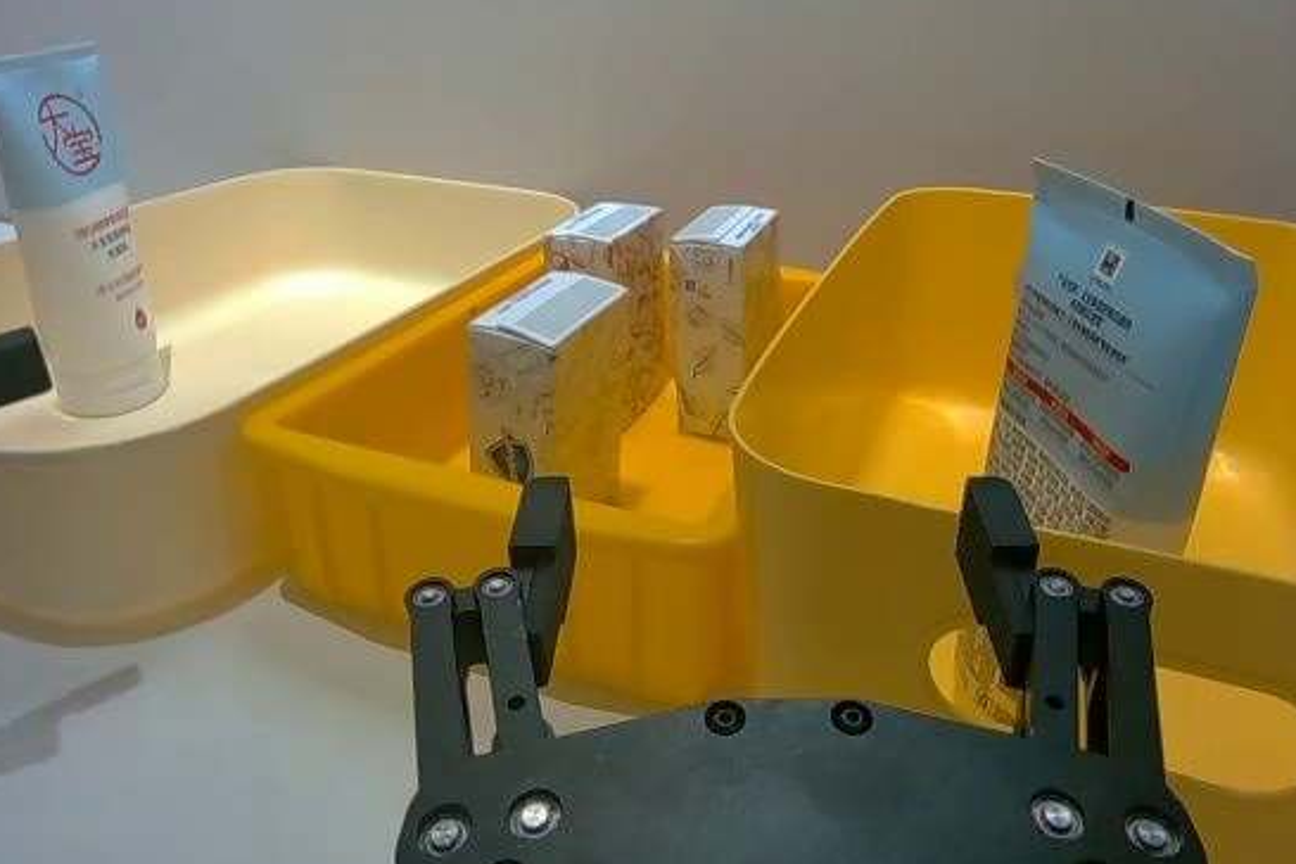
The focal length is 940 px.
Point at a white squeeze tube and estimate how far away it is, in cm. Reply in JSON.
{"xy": [67, 226], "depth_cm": 42.3}
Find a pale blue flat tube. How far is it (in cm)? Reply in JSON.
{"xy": [1116, 357], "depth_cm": 20.6}
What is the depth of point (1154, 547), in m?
0.207
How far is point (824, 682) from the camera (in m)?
0.233
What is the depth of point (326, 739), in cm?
28.7
